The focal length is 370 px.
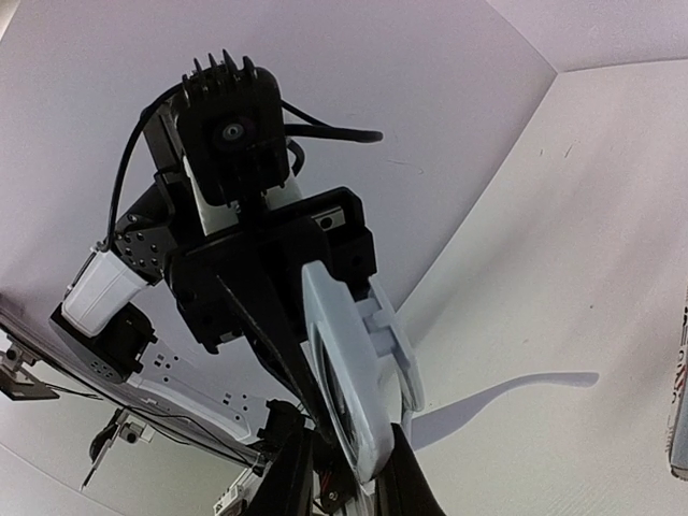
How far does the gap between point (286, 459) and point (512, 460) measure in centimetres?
32.8

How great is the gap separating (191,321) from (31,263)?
653 millimetres

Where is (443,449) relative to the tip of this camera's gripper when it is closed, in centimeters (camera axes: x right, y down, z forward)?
(12.7, 17.4, 29.3)

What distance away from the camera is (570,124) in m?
0.48

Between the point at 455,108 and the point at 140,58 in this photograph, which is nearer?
the point at 140,58

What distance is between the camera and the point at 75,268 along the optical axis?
1.898 ft

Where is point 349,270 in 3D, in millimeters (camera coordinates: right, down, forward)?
(7, 6, 199)

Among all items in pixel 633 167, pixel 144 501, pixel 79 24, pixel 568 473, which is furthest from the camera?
pixel 144 501

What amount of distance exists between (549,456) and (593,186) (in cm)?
32.3

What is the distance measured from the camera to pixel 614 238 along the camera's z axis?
0.32 metres

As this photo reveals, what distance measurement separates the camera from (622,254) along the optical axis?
1.000 feet

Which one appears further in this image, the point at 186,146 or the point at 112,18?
the point at 112,18

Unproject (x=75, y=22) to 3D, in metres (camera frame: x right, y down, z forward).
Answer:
(-0.457, -0.415, 0.443)

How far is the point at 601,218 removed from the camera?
0.35m

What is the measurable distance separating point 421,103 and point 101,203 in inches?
23.17

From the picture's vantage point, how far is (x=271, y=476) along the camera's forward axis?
68 mm

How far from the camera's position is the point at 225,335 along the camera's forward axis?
18.6 centimetres

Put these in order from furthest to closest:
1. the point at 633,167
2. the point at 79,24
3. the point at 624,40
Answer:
the point at 79,24
the point at 624,40
the point at 633,167

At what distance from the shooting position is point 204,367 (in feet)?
2.16

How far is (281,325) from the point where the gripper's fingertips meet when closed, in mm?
53

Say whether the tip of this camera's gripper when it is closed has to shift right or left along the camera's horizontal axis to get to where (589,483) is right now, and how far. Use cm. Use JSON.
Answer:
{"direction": "right", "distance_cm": 20.9}

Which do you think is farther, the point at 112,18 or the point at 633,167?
the point at 112,18

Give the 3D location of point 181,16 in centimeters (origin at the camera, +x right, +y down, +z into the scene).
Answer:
(-25.8, -40.2, 48.7)

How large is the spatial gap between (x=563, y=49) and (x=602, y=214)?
387 millimetres

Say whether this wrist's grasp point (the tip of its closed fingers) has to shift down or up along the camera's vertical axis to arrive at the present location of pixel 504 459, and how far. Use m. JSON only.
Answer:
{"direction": "down", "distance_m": 0.150}

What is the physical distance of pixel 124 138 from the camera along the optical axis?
531 mm

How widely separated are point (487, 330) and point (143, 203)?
411 millimetres
